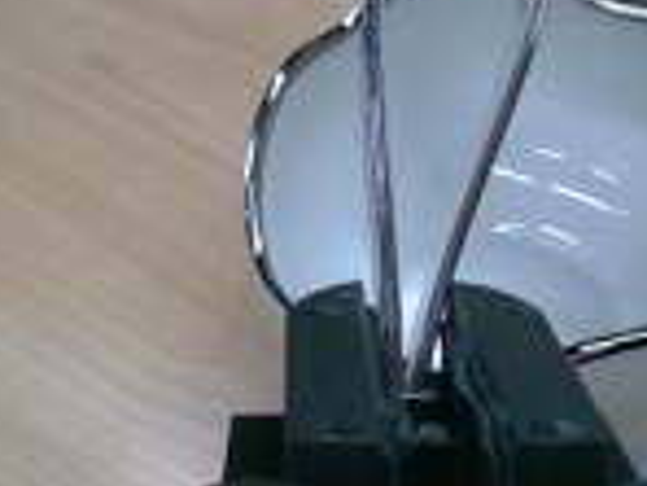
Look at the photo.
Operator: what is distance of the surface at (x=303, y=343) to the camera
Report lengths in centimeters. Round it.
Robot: 9 centimeters
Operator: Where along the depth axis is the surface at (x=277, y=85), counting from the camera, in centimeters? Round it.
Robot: 24 centimeters
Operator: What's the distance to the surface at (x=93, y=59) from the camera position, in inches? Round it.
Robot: 16 inches
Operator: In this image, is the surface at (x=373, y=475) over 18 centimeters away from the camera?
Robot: no
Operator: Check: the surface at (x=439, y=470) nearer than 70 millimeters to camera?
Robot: no
